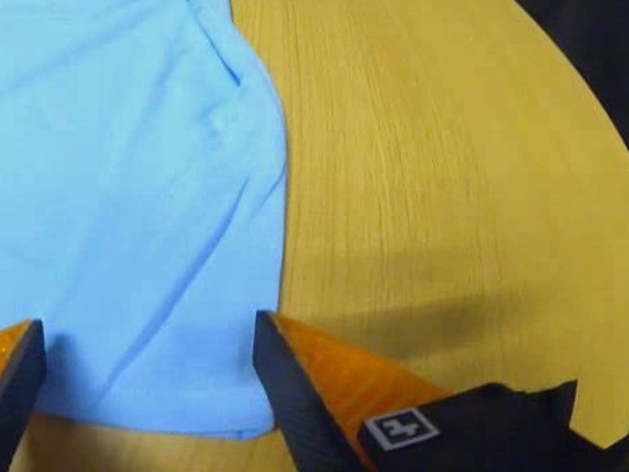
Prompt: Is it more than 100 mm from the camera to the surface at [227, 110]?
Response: yes

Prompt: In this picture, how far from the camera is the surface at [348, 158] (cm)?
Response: The surface at [348, 158] sits about 24.0 cm away.

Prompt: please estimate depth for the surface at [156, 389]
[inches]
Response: Estimated at 6.0 in.

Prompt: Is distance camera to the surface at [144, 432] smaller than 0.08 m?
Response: no

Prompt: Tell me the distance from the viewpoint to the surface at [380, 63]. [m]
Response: The surface at [380, 63] sits about 0.304 m away.

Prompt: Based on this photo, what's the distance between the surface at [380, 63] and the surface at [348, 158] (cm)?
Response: Roughly 12.0 cm.

